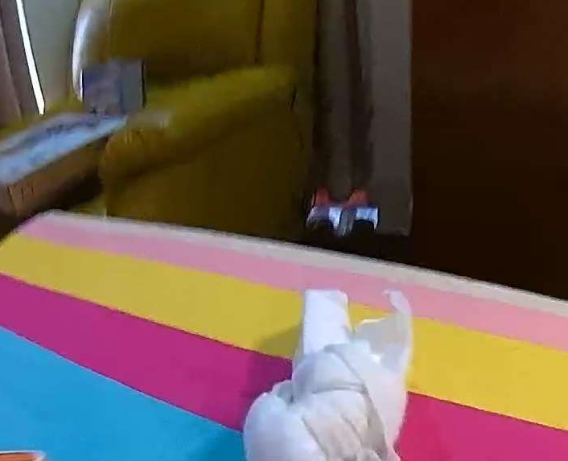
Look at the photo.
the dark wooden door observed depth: 38.0 cm
